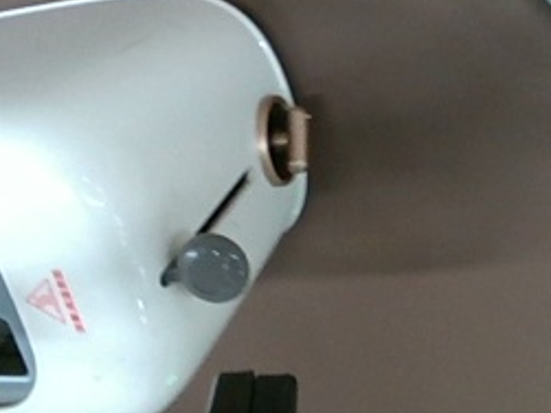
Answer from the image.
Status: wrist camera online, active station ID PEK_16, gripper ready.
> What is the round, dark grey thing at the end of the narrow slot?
A sliding knob
> Estimate the thing located at (205,269)'s real width, not how big it looks in the image. (Unit: millimeters) No need to be exact. Say it as you would aloud.
Twenty-three millimetres
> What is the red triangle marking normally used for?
Warning people of a hazard
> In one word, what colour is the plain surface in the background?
Brown
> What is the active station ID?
PEK_16
